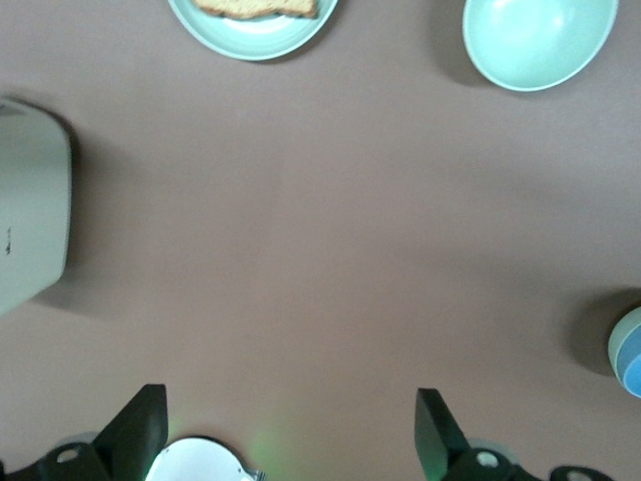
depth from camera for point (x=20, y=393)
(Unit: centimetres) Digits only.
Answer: 70.0
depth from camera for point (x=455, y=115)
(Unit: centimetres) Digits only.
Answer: 48.7
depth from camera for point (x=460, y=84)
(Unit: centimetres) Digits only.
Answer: 47.6
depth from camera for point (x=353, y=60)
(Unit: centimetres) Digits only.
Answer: 47.9
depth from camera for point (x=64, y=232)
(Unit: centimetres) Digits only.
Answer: 56.2
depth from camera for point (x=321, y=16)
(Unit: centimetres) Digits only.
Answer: 45.3
